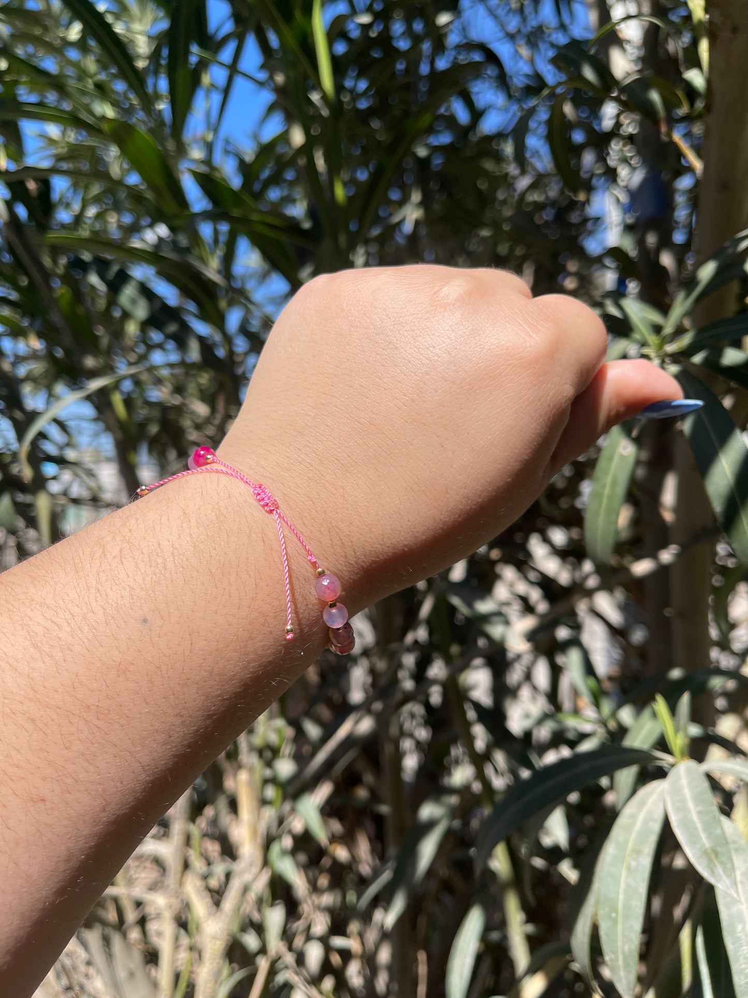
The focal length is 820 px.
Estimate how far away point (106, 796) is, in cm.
18.1
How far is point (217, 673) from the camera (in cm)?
19.5
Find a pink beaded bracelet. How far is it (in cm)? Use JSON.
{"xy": [279, 517], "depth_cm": 21.0}
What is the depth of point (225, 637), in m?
0.20
